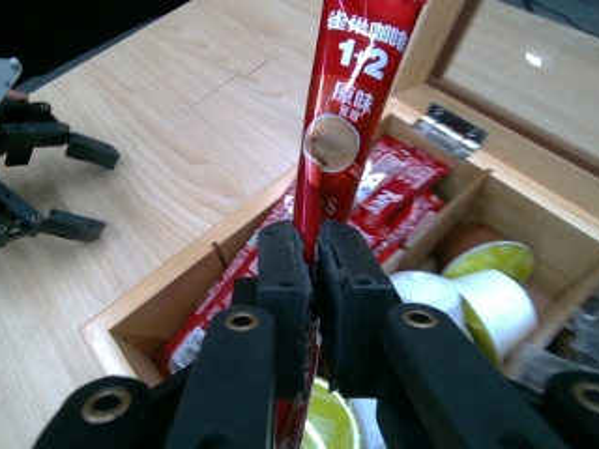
Of the point at (x=399, y=317) and the point at (x=562, y=281), is the latter farther from the camera?
yes
Of the point at (x=577, y=281) and the point at (x=274, y=113), is the latter farther from the camera?
yes
how far apart the point at (x=386, y=202) and the point at (x=517, y=171)
7.1 centimeters
Could you work out the distance between the point at (x=399, y=317) and the point at (x=577, y=281)?
19.7 centimeters
Looking at this photo, what's the depth of the point at (x=8, y=373)?
25.8 centimeters
Give the depth of the point at (x=386, y=202) relative to the camera.
23.8 centimeters
Tell me the distance from the camera to the point at (x=517, y=171).
22.8 centimeters
